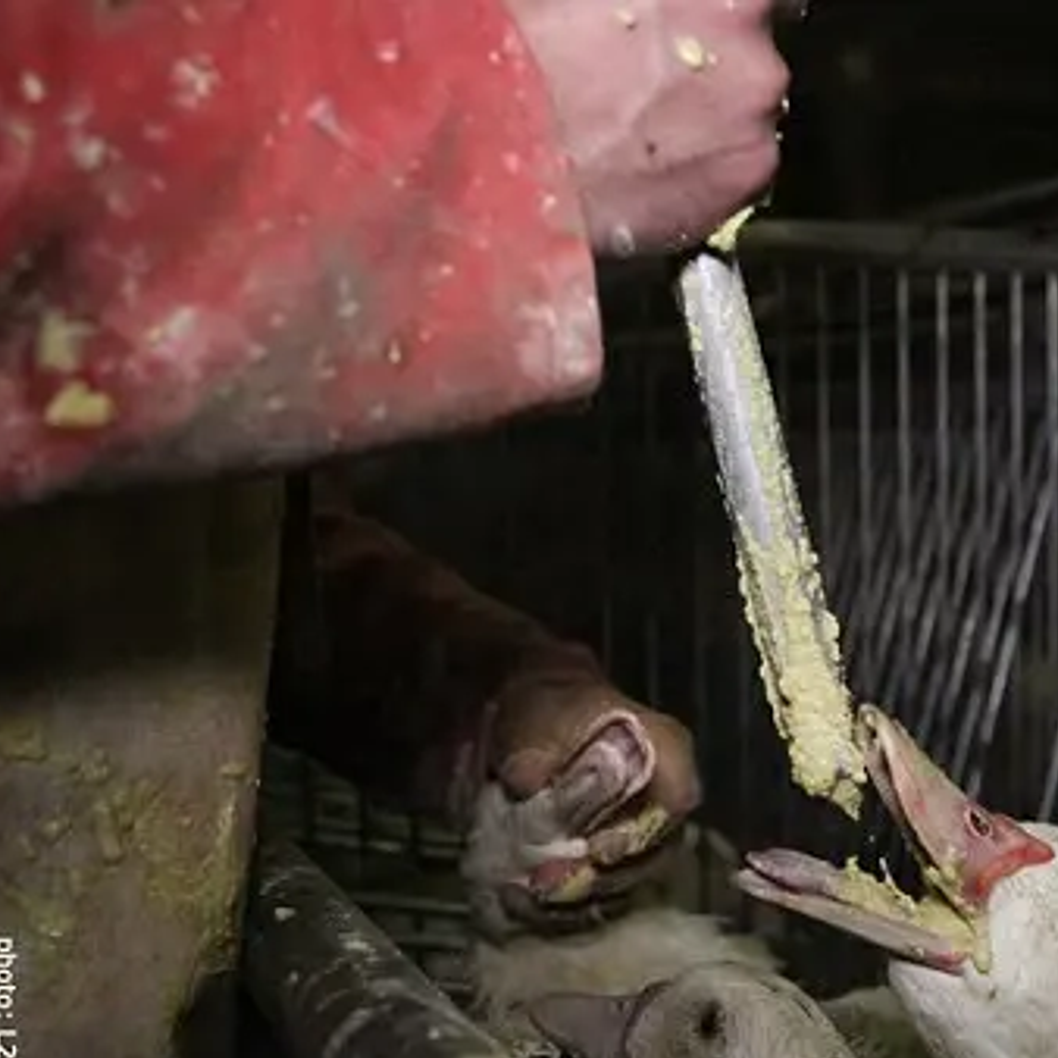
1. Edge to edge, how wide is the metal feeding tube at [771, 527] (cm)?
2.5
2. How far away from the viewer does the metal feeding tube at [771, 527] sit (cm)?
119.0
